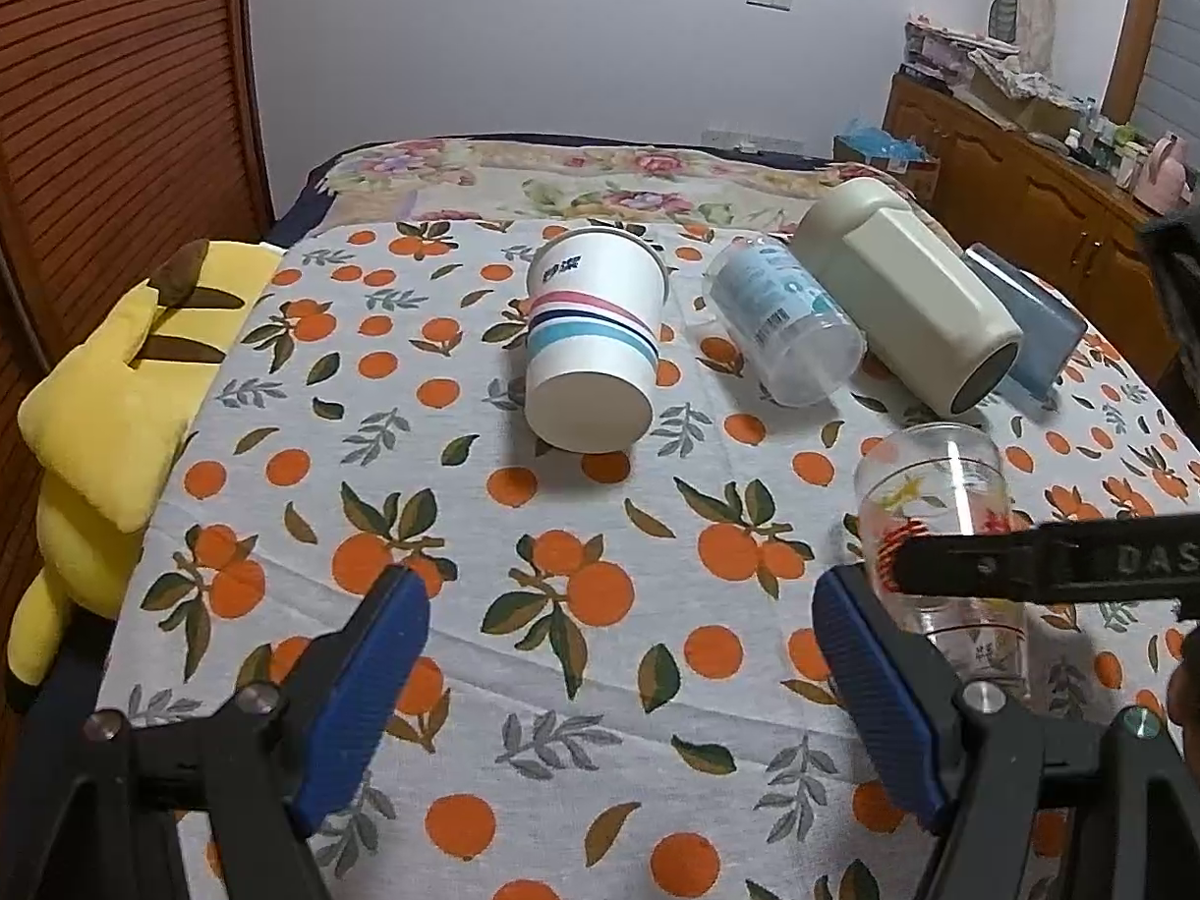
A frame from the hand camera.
1. If columns are counted from the image's right edge, is the white paper cup's column number minus the yellow plush toy's positive or negative?
negative
2. Which side of the image centre has room free of the yellow plush toy, right or left?
right
